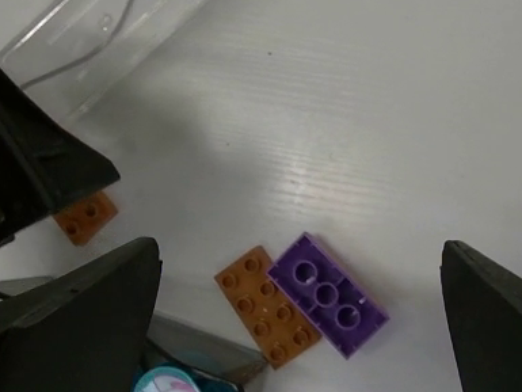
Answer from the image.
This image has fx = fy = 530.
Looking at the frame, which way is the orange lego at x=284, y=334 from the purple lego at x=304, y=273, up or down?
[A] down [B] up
[A] down
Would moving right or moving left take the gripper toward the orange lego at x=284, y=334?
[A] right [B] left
[B] left
